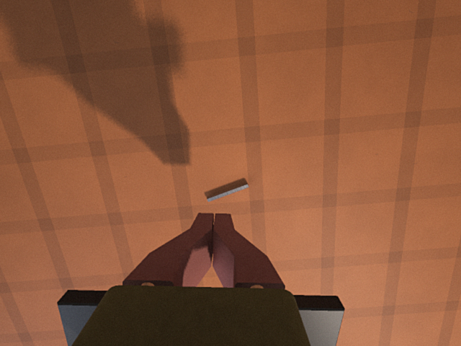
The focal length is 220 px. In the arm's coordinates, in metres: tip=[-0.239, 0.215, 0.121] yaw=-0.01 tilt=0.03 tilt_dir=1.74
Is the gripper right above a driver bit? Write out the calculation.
Driver bit: pixel (227, 192)
Spot straight below the gripper: (217, 203)
Error right in the image ≈ 0.008 m
Error up in the image ≈ 0.011 m
Image right, in the arm's axes = (cos(yaw), sin(yaw)) = (cos(-0.01), sin(-0.01)) = (1.000, -0.010)
Image up, in the arm's axes = (-sin(yaw), cos(yaw)) = (0.010, 1.000)
Move = error right × image right + error up × image up = 0.008 × (1.000, -0.010) + 0.011 × (0.010, 1.000) = (0.008, 0.011) m
Target = tip + move = (-0.239, 0.215) + (0.008, 0.011) = (-0.231, 0.226) m
Length of the move = √(0.008² + 0.011²) = 0.014 m
Lined up (within 0.02 m)? 0.014 < 0.02, so yes
